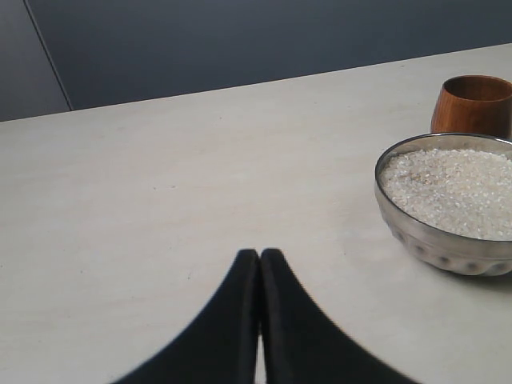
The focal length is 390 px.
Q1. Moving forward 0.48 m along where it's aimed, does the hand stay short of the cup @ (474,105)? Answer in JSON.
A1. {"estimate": false}

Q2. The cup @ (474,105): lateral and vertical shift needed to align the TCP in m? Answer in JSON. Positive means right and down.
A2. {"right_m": 0.207, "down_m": -0.001}

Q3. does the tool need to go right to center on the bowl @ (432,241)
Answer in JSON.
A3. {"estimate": true}

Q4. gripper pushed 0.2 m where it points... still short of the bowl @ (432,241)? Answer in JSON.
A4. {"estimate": false}

